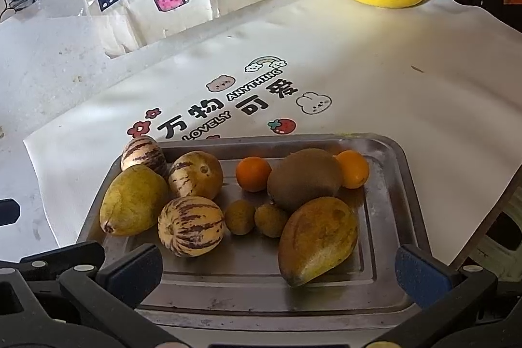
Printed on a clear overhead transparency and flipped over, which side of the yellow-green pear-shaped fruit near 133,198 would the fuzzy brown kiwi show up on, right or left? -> left
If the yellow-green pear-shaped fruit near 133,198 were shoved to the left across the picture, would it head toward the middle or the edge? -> the edge
